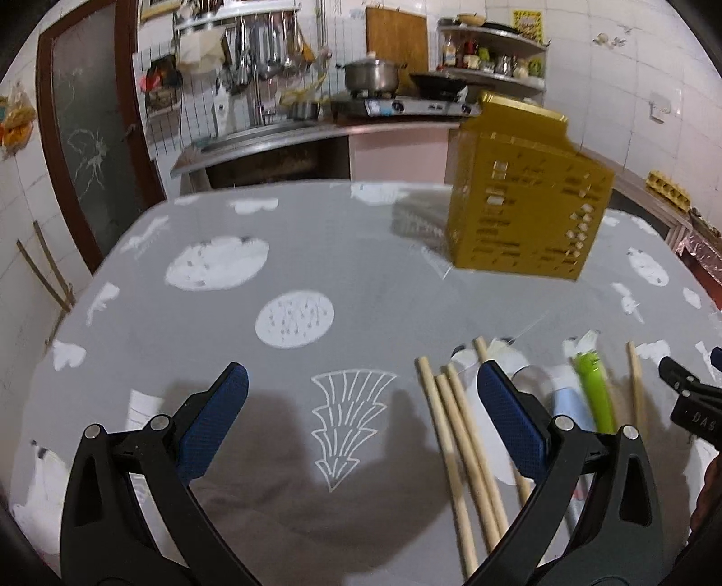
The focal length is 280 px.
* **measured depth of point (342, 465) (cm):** 13.0
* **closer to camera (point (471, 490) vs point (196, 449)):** point (196, 449)
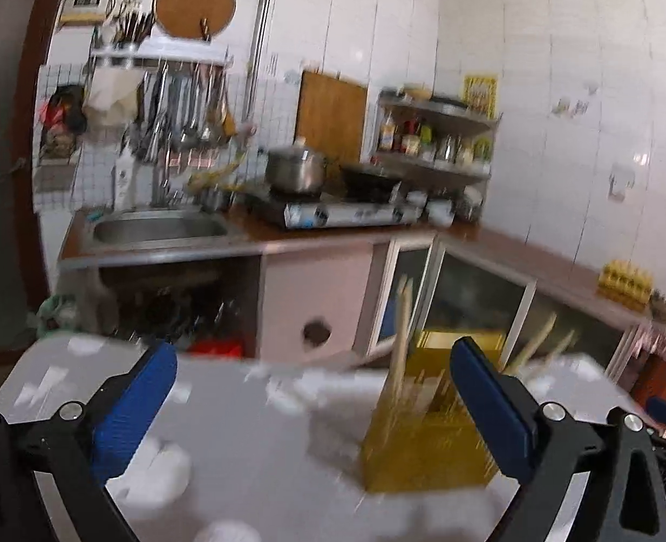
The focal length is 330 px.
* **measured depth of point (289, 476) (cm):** 30.8
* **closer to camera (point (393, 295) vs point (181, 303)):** point (181, 303)
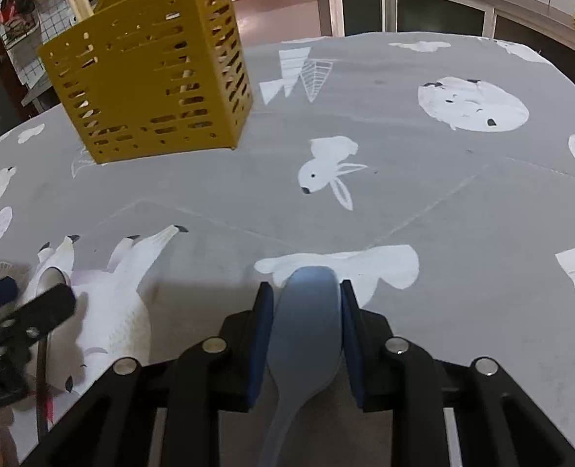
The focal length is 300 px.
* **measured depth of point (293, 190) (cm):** 17.9
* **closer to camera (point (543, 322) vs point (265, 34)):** point (543, 322)
